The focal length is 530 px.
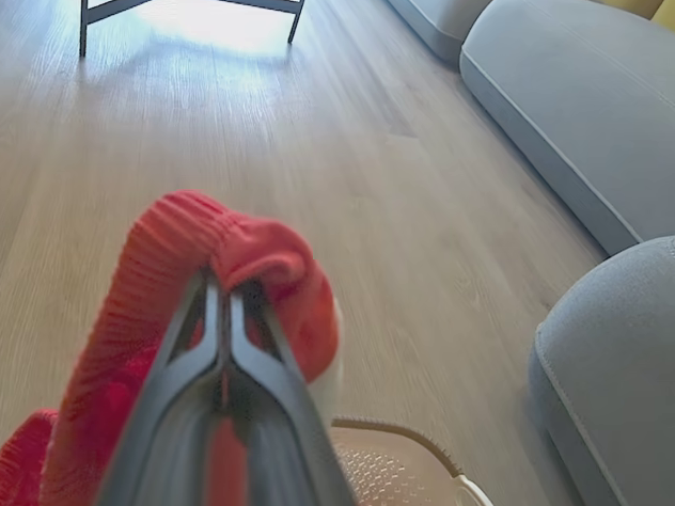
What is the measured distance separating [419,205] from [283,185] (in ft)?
1.01

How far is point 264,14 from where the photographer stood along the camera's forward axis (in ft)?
5.93

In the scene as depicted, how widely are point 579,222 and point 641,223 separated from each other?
0.741 feet

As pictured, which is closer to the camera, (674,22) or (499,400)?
(499,400)

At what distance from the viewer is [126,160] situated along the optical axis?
3.231 ft

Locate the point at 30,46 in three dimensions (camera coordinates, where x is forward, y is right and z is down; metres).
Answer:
(1.175, -0.764, -0.519)

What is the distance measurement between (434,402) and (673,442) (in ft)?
0.96

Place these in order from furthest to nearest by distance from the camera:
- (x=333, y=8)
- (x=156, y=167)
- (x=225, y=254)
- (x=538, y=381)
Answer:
(x=333, y=8) → (x=156, y=167) → (x=538, y=381) → (x=225, y=254)

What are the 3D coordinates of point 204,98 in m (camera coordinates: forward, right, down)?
(1.254, -0.329, -0.385)

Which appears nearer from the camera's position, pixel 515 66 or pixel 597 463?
pixel 597 463

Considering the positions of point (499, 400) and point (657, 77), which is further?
point (657, 77)

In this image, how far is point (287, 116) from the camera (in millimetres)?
1316

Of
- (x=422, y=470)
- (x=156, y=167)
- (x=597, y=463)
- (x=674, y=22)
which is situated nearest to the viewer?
(x=422, y=470)

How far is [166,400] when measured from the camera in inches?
2.79

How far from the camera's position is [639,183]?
1145 millimetres

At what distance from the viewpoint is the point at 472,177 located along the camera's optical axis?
1369mm

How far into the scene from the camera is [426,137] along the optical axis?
146.6 cm

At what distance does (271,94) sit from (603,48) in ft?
2.60

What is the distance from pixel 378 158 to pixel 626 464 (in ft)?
2.70

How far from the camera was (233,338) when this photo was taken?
83 millimetres

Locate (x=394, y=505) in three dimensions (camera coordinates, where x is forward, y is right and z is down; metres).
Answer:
(0.589, 0.057, 0.266)

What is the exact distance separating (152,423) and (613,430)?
2.342 ft

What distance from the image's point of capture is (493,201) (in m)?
1.32
